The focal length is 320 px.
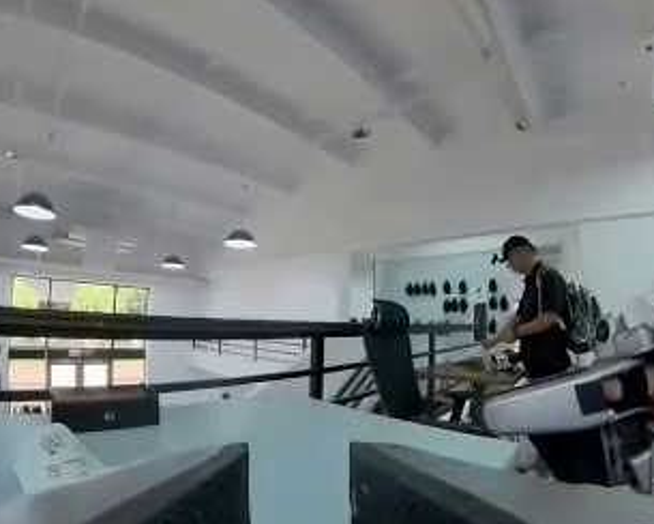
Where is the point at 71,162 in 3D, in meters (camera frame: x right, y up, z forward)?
(-3.788, 1.573, 3.999)

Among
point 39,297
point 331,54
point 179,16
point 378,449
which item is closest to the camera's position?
point 378,449

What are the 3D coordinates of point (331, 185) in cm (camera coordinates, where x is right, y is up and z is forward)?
(7.9, 132.1, 556.7)

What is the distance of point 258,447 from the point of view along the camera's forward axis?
60.3cm

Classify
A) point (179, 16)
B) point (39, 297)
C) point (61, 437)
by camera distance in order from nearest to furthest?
point (61, 437) < point (179, 16) < point (39, 297)

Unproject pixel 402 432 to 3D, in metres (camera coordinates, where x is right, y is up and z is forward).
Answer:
(0.193, -0.424, 0.741)

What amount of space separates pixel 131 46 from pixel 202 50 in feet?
2.430

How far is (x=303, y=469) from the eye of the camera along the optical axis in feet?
1.701

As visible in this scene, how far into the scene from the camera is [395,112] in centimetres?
394.6

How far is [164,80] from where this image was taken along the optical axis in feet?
10.729

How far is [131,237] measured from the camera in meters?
6.013

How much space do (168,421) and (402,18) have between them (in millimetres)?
3496

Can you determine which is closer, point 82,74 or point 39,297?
point 82,74

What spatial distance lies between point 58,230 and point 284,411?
6.375 m

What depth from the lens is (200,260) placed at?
6.651 meters

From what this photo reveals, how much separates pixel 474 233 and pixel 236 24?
3797 mm

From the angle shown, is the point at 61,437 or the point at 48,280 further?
the point at 48,280

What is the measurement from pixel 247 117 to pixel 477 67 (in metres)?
2.826

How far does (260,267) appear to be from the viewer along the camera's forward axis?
6268 millimetres

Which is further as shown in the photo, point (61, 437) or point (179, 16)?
point (179, 16)

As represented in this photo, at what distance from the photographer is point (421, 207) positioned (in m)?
4.748

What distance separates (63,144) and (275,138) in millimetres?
3082

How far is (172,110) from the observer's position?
149.18 inches
